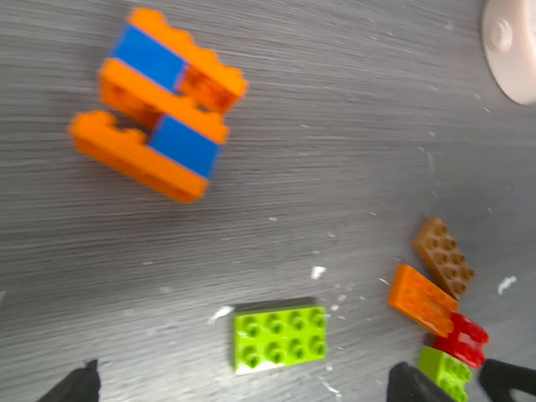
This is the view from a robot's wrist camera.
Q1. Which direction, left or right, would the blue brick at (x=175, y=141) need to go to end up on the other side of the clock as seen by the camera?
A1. Right.

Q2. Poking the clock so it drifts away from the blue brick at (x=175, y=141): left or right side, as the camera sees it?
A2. Left.

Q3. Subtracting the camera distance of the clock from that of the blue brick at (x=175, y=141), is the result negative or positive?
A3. Negative.

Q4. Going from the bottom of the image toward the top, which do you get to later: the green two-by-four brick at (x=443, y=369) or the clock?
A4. The clock.

